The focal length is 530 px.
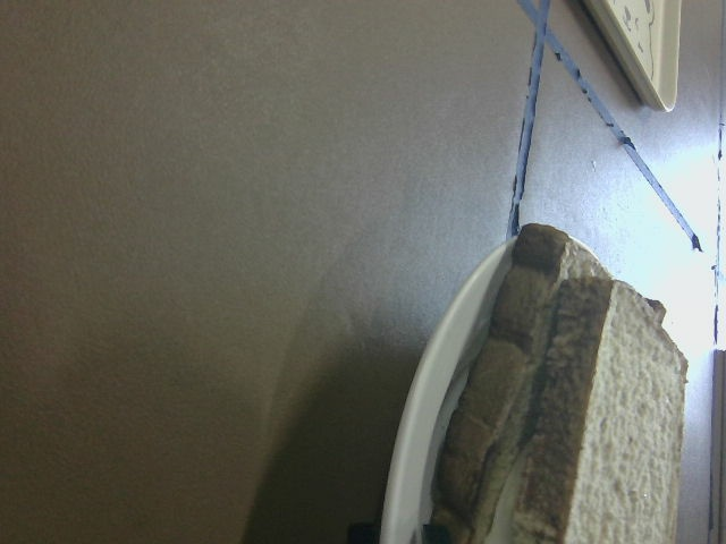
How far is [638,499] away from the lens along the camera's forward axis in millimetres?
177

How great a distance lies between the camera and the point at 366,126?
7.14 inches

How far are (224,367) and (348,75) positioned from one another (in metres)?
0.104

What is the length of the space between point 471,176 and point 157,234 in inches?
5.52

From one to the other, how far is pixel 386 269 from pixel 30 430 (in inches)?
4.48

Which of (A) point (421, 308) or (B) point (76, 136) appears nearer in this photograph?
(B) point (76, 136)

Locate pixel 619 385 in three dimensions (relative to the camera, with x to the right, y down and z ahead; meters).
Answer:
(0.082, 0.035, 0.168)

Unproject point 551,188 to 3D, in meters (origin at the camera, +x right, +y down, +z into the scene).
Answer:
(0.099, -0.046, 0.278)

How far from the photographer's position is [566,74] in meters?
0.298

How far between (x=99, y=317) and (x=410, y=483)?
8.5 centimetres

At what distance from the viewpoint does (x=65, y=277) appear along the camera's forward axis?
11.4 cm

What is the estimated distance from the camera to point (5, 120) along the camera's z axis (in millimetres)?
107

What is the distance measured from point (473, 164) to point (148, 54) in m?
0.140

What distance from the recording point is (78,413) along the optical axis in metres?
0.115

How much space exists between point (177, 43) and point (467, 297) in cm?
10.5

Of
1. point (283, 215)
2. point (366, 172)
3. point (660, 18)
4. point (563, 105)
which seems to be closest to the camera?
point (283, 215)

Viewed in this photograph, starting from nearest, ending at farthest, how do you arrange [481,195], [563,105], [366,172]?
[366,172] < [481,195] < [563,105]

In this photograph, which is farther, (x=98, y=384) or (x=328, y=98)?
(x=328, y=98)

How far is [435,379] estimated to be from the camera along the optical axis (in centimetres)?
14.5

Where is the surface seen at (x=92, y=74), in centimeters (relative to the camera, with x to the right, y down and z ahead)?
(-6.2, -4.6, 12.0)

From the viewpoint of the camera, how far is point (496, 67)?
243mm

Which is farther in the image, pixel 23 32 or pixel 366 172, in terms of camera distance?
pixel 366 172

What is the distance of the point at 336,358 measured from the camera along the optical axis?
0.167 m
